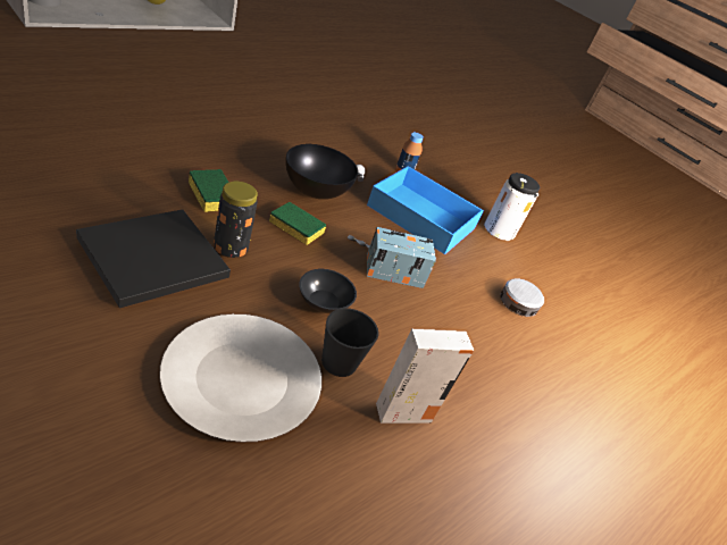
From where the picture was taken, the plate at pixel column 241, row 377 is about 35 inches away.
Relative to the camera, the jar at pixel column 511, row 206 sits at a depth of 52 inches.
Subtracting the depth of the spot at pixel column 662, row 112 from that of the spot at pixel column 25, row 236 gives -43 inches.
